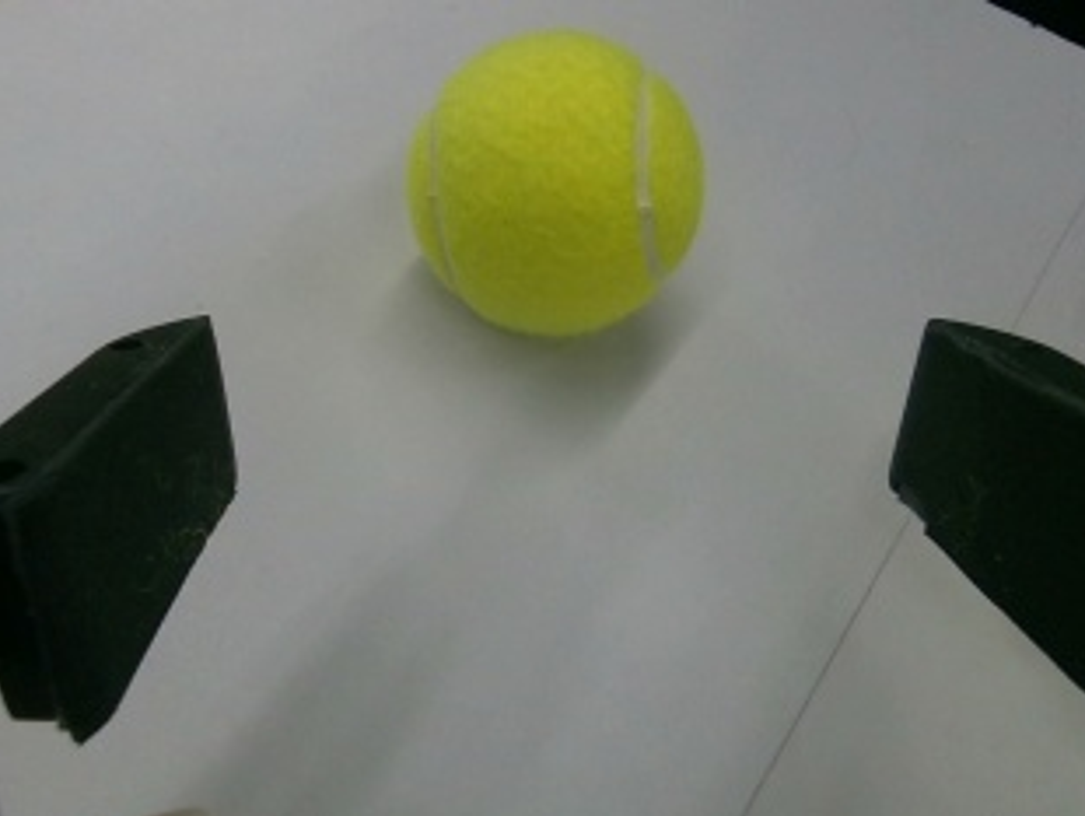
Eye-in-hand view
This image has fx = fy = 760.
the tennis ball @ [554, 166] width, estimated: 6.0 cm
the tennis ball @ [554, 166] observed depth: 14.5 cm
